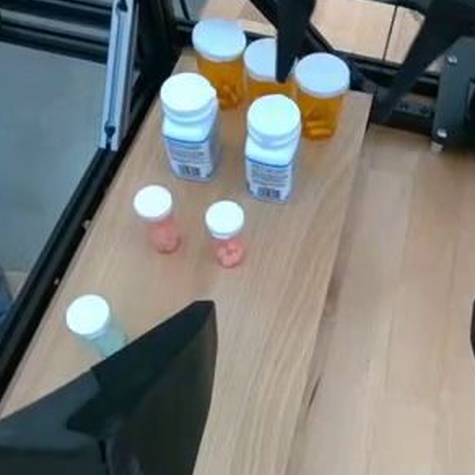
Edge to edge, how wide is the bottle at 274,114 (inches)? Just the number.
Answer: 1.5
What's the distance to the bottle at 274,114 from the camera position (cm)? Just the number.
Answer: 38.0
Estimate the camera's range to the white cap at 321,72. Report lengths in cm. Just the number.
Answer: 43.5
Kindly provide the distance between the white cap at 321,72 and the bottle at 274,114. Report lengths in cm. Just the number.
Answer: 8.1
